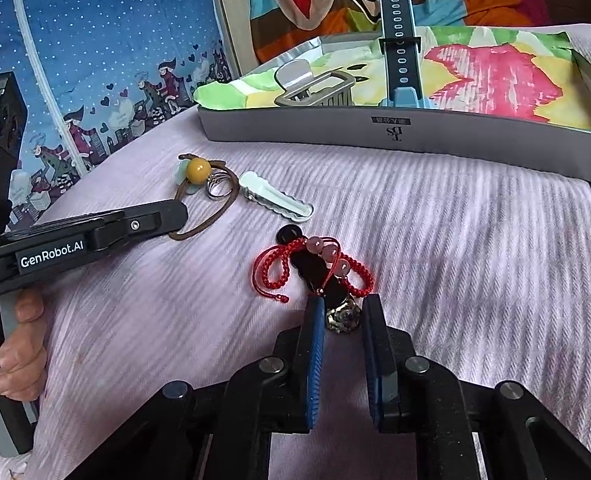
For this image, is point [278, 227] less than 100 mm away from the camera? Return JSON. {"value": false}
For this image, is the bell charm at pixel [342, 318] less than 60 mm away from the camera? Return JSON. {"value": false}
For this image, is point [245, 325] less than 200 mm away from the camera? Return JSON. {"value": true}
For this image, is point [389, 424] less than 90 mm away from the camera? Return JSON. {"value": true}
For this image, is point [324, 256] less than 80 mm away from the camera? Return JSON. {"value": false}
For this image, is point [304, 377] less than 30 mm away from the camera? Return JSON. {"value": false}
